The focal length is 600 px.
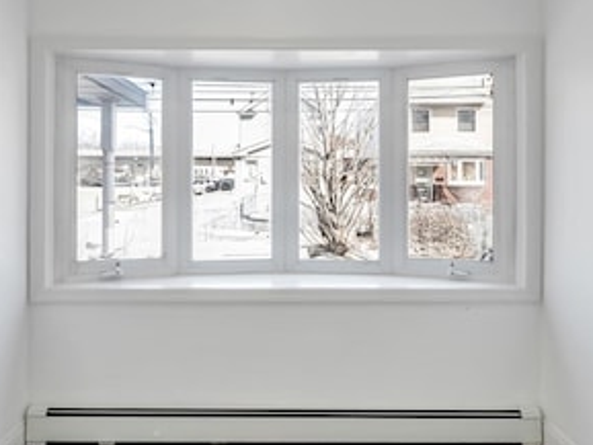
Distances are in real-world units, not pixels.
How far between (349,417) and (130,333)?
3.72 ft

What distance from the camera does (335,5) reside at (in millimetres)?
2822

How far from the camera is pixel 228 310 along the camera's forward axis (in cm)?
297

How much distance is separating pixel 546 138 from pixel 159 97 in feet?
6.66

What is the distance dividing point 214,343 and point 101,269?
738mm

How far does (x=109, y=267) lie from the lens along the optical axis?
317 cm

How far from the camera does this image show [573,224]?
2650mm

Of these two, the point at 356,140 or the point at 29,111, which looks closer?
the point at 29,111

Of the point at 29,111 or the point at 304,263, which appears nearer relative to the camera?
the point at 29,111

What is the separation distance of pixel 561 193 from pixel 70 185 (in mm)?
2392

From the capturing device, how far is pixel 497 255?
3.16 m

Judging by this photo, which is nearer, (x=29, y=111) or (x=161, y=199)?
(x=29, y=111)

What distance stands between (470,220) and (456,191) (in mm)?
171

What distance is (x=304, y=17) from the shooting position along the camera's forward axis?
9.25 ft

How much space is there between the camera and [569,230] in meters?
2.69

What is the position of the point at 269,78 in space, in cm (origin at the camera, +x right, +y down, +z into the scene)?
(-16, -82, 333)

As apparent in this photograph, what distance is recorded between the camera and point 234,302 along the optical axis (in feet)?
9.72

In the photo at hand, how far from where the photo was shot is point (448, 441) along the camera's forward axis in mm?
2960

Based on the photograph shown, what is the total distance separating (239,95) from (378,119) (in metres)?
0.80

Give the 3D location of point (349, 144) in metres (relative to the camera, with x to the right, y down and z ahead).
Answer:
(0.30, -0.45, 3.38)

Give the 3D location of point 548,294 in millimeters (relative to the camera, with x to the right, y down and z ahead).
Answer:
(1197, 332, 2903)
